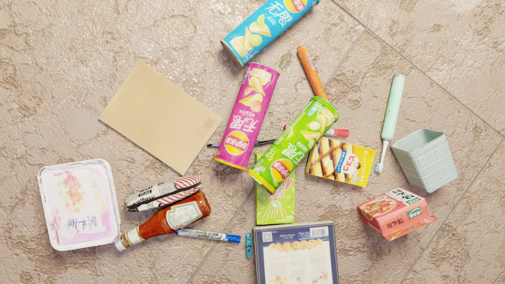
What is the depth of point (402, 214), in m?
0.758
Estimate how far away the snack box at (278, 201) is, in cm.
79.5
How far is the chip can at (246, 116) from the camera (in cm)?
73.9
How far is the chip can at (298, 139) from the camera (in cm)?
74.2
